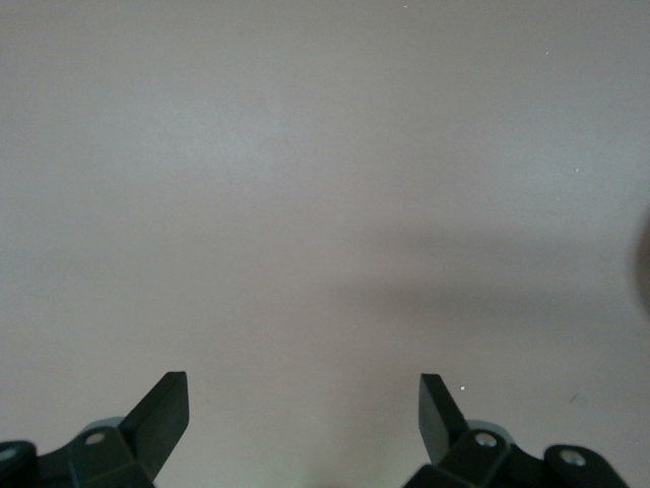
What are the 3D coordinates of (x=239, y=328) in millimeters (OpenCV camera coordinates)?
(-150, 136, 663)

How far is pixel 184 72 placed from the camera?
60.1 cm

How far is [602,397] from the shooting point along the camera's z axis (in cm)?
65.9

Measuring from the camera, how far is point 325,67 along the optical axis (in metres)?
0.591

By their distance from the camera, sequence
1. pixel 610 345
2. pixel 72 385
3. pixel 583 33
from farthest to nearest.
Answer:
pixel 72 385 > pixel 610 345 > pixel 583 33

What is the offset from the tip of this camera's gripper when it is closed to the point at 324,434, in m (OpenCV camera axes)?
(0.004, 0.265, 0.524)

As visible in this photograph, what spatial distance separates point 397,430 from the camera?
68.2 cm

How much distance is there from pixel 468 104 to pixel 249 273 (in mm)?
433

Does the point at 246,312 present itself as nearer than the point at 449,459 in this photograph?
No

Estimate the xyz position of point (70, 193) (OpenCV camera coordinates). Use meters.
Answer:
(-0.420, -0.089, 0.637)

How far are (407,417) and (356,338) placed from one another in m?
0.169

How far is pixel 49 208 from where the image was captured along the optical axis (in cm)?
64.2

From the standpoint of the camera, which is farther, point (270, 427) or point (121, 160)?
point (270, 427)

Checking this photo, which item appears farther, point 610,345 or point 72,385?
point 72,385

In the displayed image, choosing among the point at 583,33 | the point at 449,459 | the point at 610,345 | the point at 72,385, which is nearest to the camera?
the point at 449,459

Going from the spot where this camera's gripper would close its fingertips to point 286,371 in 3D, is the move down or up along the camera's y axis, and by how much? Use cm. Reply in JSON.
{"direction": "down", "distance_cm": 14.8}

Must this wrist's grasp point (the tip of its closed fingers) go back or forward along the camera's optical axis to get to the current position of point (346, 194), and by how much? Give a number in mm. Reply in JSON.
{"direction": "forward", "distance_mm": 456}

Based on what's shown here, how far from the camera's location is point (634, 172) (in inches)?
23.62

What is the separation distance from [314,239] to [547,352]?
1.413 feet

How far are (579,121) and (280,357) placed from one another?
60.0cm

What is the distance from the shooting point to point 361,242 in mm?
631

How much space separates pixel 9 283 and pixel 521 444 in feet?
3.029

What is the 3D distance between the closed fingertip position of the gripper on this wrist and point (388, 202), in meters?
0.486

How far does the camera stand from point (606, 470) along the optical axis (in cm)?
9.3

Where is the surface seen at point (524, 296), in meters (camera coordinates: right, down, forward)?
(0.319, 0.078, 0.636)

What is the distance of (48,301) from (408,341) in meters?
0.617

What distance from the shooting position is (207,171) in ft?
2.044
